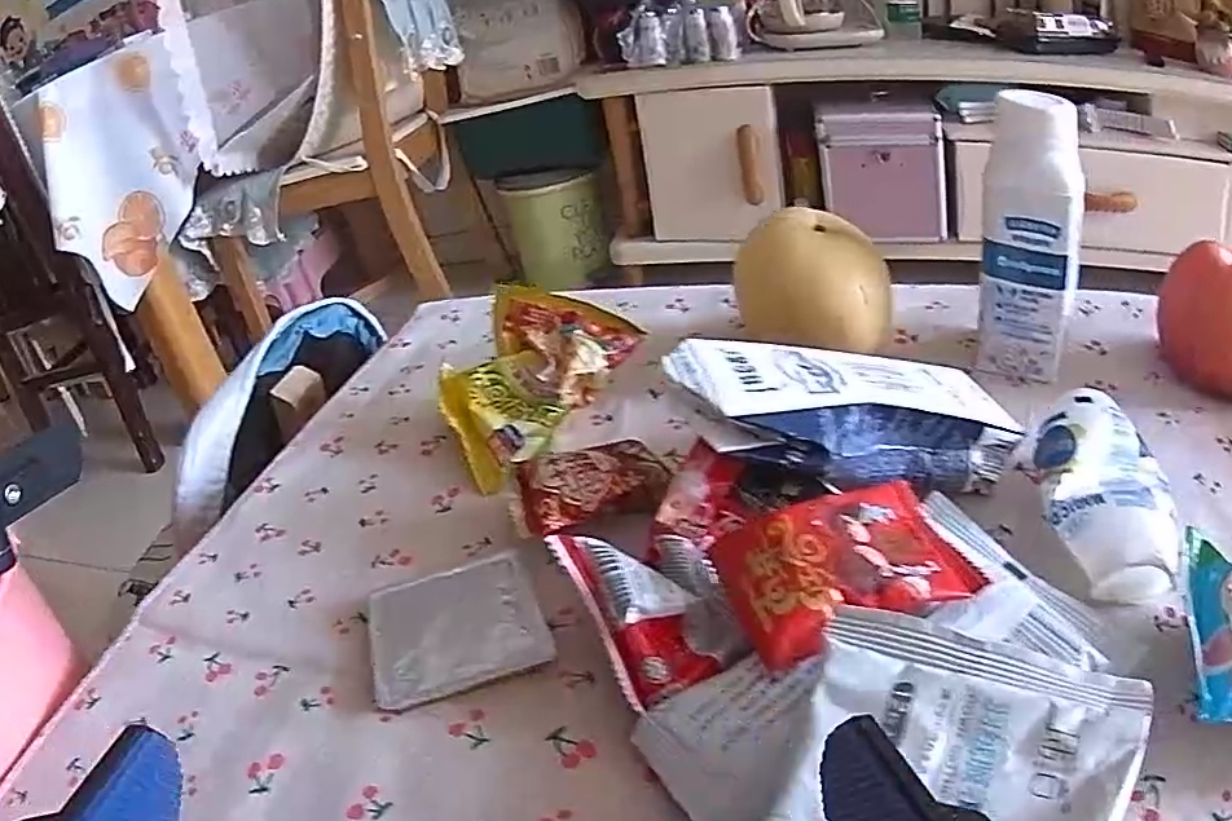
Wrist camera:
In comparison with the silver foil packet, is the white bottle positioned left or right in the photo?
Right
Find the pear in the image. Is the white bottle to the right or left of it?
Right
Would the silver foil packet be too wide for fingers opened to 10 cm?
No
